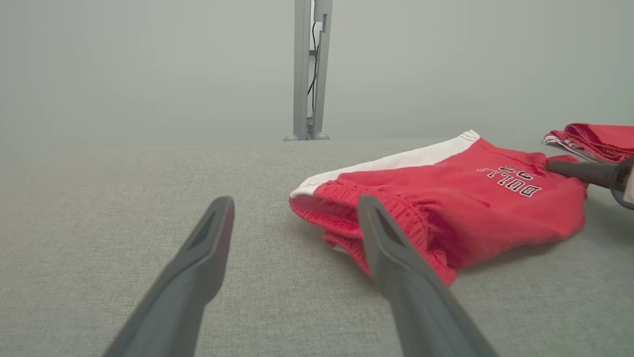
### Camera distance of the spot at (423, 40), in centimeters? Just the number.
68.6

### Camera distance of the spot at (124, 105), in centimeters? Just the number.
64.7

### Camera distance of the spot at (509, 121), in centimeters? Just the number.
81.9

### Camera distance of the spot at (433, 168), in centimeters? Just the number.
33.9

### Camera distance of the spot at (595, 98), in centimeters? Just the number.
81.2

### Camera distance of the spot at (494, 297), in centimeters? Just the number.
21.7

